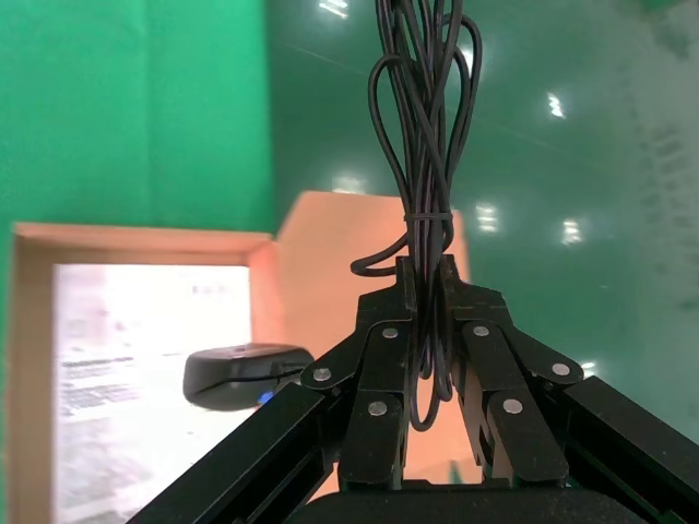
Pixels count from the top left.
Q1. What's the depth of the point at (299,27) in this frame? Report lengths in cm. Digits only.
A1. 55.0

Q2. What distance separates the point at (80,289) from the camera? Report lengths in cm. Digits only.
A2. 38.0

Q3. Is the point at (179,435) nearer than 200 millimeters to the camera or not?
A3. No

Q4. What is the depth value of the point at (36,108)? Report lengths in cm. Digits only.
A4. 38.6

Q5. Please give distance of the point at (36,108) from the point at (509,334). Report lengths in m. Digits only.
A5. 0.411

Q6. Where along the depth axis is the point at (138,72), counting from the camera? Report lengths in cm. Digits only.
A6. 43.6

